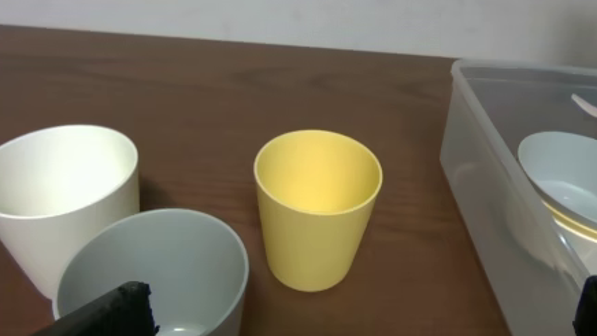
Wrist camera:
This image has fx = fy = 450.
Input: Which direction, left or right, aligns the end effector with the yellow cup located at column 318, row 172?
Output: Left.
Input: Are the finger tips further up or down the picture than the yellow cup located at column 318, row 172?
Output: Down.
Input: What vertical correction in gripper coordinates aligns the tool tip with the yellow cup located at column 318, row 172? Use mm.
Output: Down 77 mm.
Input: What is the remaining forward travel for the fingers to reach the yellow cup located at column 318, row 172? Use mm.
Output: 192 mm.
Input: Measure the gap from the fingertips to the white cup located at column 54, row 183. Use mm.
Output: 249 mm.
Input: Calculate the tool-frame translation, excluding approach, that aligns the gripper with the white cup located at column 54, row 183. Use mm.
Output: Left 182 mm, down 65 mm.
